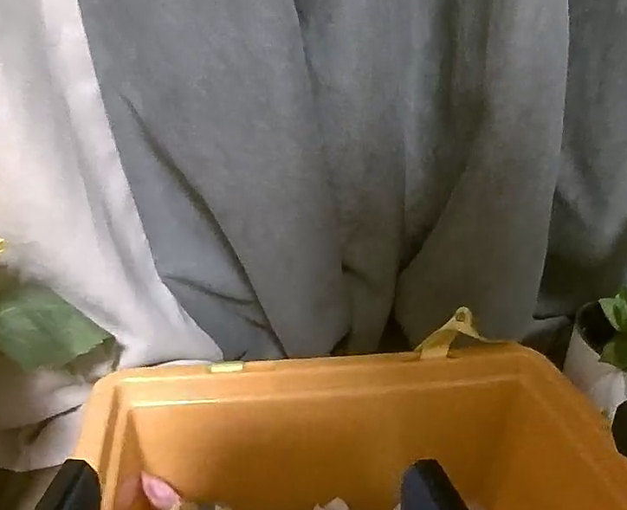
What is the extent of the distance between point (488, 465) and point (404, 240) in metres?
0.18

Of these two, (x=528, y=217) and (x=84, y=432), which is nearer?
(x=84, y=432)

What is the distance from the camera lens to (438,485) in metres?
0.10

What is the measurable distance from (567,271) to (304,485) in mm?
319

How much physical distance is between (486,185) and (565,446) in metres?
0.17

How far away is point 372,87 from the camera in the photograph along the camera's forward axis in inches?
13.56

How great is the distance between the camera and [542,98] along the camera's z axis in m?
0.32

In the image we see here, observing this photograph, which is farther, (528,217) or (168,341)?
(168,341)

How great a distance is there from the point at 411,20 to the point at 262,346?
29.4cm

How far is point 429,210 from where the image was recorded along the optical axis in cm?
40.3

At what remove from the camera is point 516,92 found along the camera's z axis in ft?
1.03

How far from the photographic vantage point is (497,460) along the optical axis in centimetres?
35.3

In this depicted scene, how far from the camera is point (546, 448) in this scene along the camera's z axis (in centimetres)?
29.8

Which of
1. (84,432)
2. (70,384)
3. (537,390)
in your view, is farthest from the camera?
(70,384)

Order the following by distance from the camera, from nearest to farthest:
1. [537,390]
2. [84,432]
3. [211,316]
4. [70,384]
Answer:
[84,432]
[537,390]
[70,384]
[211,316]

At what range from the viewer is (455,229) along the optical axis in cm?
37.1

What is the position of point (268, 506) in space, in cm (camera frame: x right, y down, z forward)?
(-2.8, 17.0, 33.1)

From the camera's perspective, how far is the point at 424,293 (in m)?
0.41

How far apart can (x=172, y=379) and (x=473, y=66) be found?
0.29 metres

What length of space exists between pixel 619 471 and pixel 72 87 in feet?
1.42

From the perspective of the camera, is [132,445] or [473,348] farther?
[473,348]

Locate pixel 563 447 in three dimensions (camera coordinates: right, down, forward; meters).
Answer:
(0.155, 0.110, 0.282)

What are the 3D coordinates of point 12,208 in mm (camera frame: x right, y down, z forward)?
(-194, -36, 308)
